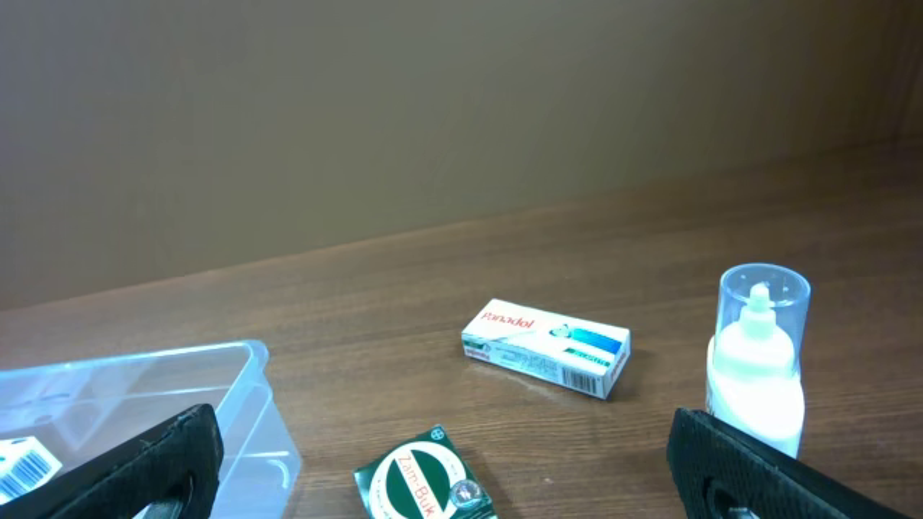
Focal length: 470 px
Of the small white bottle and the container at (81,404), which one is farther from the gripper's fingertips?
The container

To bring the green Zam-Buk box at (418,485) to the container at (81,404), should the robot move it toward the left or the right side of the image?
Left

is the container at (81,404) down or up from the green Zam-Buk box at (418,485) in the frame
Up

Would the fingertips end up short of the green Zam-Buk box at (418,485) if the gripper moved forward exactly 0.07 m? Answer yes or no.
Yes

